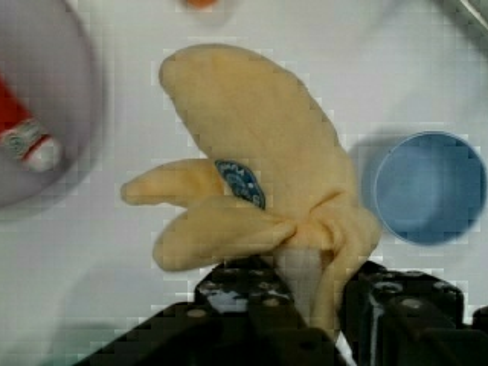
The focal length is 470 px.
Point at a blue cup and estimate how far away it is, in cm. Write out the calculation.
Pixel: (423, 179)
Edges: (384, 226), (471, 146)
Size in pixels = sqrt((471 - 384)^2 + (226 - 146)^2) = 118 px
Physical size ≈ 10.8 cm
Depth = focal length * physical size / size in pixels = 470 * 10.8 / 118 = 43.0 cm
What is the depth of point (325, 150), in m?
0.17
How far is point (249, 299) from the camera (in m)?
0.12
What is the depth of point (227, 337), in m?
0.11
